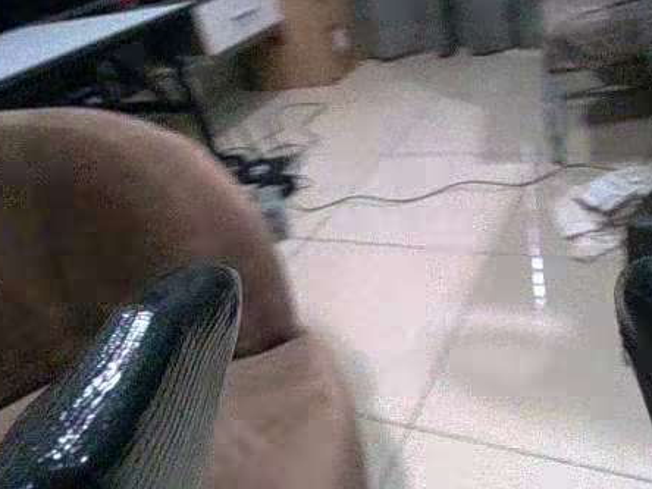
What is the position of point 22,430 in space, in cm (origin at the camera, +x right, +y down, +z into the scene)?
(-3.0, 1.9, 6.4)

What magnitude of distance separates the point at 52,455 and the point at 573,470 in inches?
36.96

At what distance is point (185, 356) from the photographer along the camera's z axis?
3.02 inches

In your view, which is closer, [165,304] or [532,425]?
[165,304]

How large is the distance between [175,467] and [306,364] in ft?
2.405

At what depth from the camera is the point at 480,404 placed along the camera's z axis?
1.012 meters

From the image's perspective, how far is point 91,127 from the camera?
0.801 m

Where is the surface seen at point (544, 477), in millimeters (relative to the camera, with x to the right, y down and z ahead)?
(323, 347, 865)

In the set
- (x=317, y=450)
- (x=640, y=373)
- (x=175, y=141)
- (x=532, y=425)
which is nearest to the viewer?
(x=640, y=373)

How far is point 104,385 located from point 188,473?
0.022 m

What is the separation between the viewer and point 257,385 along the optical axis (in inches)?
28.95

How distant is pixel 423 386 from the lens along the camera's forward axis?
1.094 m

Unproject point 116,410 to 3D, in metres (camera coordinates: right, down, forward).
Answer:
(-0.022, 0.017, 0.065)

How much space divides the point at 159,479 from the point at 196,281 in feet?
0.094

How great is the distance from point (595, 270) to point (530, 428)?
0.409 m

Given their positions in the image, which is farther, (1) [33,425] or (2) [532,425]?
(2) [532,425]

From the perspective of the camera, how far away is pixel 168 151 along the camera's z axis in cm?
79.3

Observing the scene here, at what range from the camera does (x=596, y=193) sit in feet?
4.194

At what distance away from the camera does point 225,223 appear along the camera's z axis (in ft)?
2.486

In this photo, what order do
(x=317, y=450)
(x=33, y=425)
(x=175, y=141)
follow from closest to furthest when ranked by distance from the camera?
(x=33, y=425) → (x=317, y=450) → (x=175, y=141)

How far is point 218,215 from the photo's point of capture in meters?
0.757

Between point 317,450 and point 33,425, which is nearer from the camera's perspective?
point 33,425

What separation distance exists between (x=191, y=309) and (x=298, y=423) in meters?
0.641
